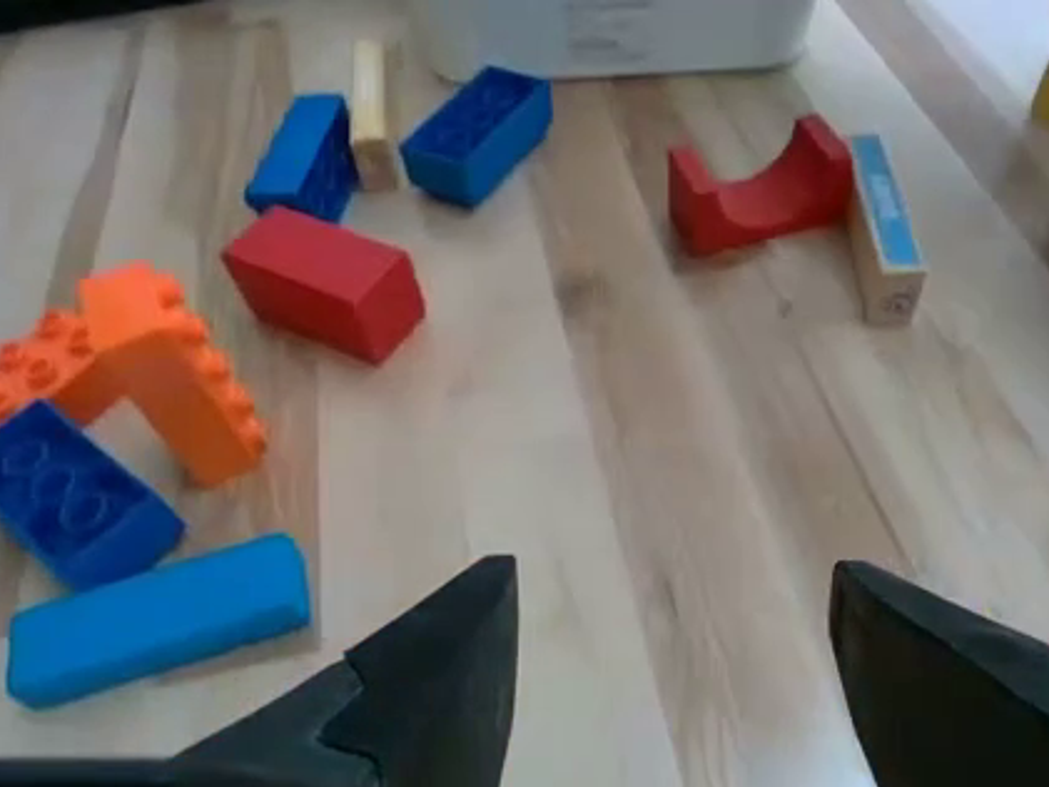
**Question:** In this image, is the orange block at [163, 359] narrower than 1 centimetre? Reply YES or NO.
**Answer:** NO.

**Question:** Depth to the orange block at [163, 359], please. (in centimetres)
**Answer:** Somewhere near 21.5 centimetres.

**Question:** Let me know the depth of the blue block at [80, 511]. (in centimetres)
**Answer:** About 23.0 centimetres.

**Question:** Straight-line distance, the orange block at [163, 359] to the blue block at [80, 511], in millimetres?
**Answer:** It comes to 55 millimetres.

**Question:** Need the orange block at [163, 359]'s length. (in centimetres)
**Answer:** My estimate is 6.9 centimetres.

